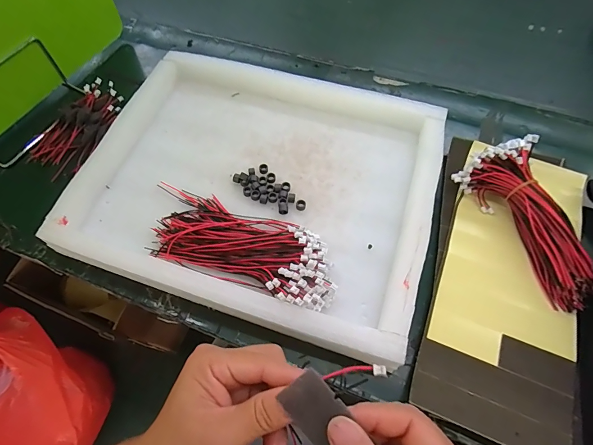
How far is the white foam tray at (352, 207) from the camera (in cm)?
37.5
